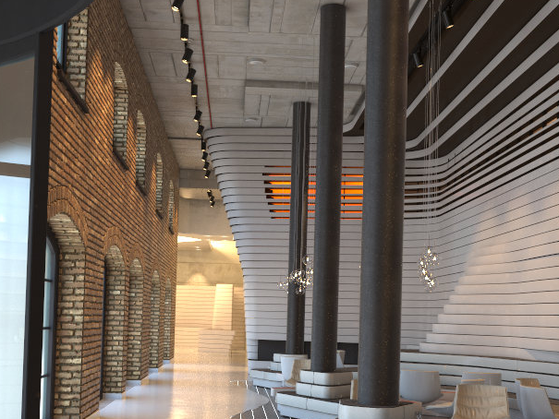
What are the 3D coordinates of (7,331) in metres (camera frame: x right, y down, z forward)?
(-1.00, 0.45, 2.97)

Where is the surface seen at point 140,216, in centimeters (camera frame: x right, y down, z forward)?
(-269, 14, 1585)

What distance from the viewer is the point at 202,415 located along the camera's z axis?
11584 mm

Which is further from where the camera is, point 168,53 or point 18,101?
point 168,53

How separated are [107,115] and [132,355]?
21.1 feet

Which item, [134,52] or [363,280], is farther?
[134,52]

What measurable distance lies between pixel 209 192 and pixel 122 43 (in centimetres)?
1706

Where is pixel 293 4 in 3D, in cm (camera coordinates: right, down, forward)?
(20, -295, 1217)

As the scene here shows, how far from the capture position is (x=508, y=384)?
12757mm

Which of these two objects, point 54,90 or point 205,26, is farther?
point 205,26

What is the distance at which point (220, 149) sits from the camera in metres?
20.5

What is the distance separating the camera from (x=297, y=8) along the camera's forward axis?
12.3 metres

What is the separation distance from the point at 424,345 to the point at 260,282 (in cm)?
642

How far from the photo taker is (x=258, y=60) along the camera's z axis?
15.1 m

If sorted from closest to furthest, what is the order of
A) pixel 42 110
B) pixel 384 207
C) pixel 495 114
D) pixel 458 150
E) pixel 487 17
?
pixel 42 110 → pixel 384 207 → pixel 487 17 → pixel 495 114 → pixel 458 150

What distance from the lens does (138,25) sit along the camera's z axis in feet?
44.6

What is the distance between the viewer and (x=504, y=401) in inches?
353

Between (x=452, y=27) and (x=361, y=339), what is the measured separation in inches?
277

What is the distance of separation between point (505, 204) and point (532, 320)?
2475mm

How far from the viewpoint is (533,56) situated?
1262 cm

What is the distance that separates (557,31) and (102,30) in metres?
6.25

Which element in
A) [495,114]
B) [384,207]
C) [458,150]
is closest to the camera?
[384,207]

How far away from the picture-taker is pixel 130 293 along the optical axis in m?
16.6
